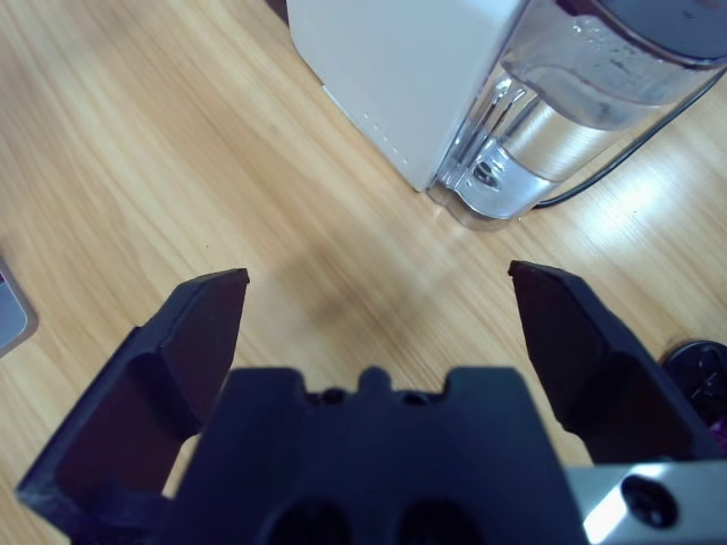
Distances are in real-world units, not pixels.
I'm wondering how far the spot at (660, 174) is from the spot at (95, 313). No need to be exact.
My estimate is 48 cm.
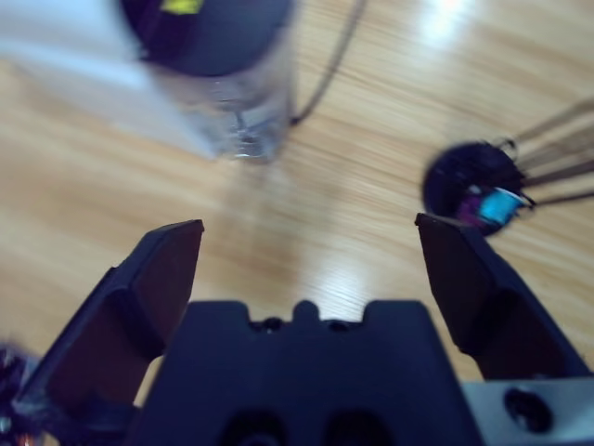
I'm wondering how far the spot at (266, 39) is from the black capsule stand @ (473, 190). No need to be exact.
My estimate is 25 cm.
